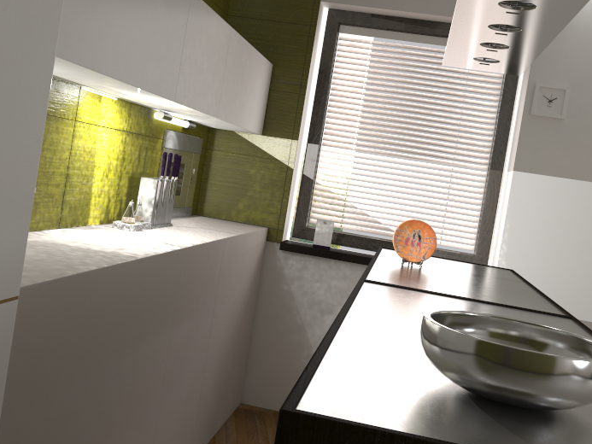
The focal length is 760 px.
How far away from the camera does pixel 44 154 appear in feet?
8.65

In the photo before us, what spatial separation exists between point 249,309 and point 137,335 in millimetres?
1938

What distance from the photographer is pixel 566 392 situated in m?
1.10

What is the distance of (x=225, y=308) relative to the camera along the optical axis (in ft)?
12.5

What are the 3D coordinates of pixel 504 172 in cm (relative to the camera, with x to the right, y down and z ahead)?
(128, -31, 467)

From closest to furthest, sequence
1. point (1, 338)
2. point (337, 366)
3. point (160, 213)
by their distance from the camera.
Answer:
point (337, 366)
point (1, 338)
point (160, 213)

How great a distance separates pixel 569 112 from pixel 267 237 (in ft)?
6.13

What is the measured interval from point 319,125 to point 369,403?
12.2 feet

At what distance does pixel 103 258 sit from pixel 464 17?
1.32 m

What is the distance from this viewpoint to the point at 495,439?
101 cm

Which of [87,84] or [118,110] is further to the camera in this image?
[118,110]

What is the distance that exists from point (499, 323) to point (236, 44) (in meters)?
2.56

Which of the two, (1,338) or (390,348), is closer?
(390,348)

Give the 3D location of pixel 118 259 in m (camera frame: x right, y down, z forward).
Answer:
(-0.55, 0.11, 2.34)

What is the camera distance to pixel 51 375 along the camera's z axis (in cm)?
193

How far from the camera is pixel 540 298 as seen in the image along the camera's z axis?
9.00ft

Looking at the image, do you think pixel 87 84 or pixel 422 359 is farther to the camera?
pixel 87 84

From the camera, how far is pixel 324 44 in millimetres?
4658

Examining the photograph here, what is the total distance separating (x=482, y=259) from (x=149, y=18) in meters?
2.77

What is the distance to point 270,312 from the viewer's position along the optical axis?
462cm

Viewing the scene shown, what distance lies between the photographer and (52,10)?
159 cm

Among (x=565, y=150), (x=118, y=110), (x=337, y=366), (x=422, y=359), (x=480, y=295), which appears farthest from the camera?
(x=565, y=150)

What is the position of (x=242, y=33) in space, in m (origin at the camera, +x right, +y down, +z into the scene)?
(-0.33, -1.15, 4.57)
